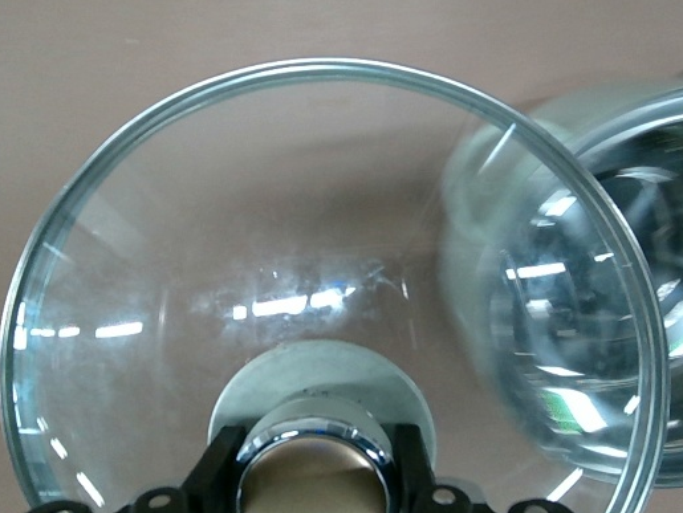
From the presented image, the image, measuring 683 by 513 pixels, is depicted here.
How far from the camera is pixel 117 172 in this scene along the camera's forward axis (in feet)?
1.03

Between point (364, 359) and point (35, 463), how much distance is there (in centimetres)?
13.7

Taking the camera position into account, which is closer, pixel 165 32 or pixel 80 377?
pixel 80 377

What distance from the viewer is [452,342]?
1.336ft

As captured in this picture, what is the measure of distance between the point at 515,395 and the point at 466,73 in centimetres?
23.3

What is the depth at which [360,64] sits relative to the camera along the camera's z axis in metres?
0.17

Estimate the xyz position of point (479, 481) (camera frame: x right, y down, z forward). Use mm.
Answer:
(120, 196, 442)

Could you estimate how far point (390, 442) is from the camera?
152mm

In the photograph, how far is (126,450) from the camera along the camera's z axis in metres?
0.23

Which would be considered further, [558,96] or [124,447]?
[558,96]

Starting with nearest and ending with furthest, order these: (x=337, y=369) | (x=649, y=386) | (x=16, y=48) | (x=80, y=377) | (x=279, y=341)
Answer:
1. (x=337, y=369)
2. (x=649, y=386)
3. (x=80, y=377)
4. (x=279, y=341)
5. (x=16, y=48)

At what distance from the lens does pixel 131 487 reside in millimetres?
222

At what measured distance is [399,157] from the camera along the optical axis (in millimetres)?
373

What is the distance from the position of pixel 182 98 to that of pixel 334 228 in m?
0.21

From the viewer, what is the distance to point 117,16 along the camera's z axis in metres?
0.37

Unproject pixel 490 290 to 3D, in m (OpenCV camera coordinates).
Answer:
(0.074, 0.017, 0.255)

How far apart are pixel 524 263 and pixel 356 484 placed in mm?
150
